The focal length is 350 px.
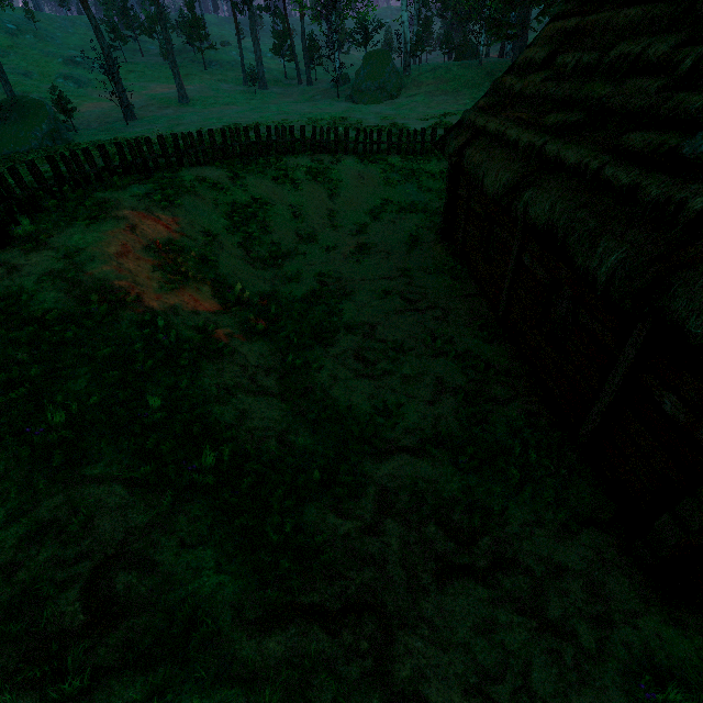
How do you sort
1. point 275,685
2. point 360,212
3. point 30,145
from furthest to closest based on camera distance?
point 30,145
point 360,212
point 275,685

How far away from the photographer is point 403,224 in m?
15.3

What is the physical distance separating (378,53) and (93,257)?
1918 inches

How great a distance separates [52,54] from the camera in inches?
2223

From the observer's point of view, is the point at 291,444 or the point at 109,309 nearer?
the point at 291,444

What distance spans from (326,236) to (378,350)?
796cm

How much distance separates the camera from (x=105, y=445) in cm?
528

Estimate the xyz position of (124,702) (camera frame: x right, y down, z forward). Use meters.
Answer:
(-1.98, 3.07, 3.07)

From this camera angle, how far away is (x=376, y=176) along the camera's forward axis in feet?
61.0

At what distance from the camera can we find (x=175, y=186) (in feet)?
40.8

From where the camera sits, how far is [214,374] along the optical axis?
7.49 meters

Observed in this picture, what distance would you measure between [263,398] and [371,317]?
13.1 feet

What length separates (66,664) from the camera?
320 centimetres

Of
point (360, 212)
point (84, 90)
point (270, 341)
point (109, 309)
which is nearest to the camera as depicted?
point (109, 309)

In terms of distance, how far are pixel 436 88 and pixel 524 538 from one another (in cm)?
4928

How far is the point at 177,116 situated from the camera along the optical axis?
38.6 metres

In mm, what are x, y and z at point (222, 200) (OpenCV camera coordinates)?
(-4989, -5838, 13586)

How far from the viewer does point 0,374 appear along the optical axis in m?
5.73

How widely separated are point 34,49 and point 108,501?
87.9m

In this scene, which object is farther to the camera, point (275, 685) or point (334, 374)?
point (334, 374)

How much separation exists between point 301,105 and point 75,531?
4737cm

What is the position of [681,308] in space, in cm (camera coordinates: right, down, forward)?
(358, -47, 381)

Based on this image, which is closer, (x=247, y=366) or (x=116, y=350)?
(x=116, y=350)
